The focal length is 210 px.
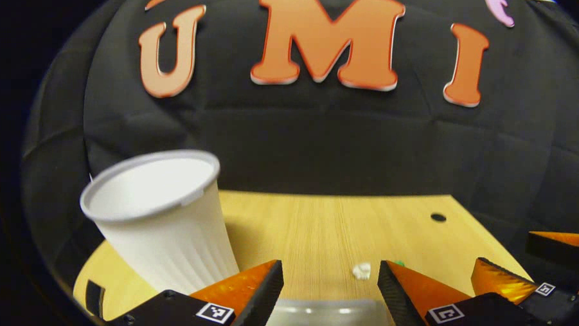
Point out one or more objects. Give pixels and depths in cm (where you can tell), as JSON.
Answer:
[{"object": "wooden table", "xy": [310, 224], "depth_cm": 46.0}, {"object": "white ribbed bin", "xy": [159, 224]}, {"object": "white scrap", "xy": [362, 271], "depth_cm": 30.3}]

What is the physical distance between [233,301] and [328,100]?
0.455 metres

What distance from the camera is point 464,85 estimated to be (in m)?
0.371

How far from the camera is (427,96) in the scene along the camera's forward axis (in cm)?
40.8

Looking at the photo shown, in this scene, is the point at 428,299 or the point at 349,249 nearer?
the point at 428,299

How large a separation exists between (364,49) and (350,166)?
13.31 inches

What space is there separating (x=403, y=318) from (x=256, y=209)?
1.603ft

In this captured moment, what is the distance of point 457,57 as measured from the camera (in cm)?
34.1

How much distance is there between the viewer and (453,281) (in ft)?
0.730

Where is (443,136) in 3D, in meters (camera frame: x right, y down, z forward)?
(0.421, -0.090, 0.451)

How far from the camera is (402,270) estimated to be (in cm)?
9.9

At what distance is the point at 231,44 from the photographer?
40.4 cm

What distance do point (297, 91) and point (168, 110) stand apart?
0.368 meters

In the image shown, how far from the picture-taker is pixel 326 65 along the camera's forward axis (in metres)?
0.401

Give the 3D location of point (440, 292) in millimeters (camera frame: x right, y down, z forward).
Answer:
(72, 76, 62)

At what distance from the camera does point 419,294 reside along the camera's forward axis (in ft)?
0.221

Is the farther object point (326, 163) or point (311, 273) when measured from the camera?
point (326, 163)
